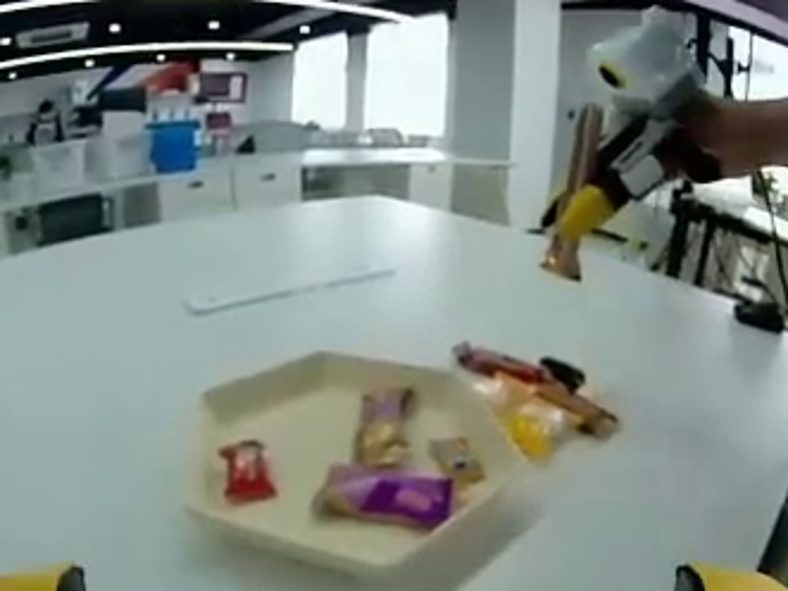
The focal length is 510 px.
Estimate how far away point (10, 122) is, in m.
4.82
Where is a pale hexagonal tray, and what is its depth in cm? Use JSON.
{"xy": [301, 403], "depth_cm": 38.2}
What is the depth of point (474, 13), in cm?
375.0
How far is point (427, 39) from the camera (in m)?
4.99
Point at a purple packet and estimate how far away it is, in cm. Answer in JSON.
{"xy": [370, 494], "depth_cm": 27.6}
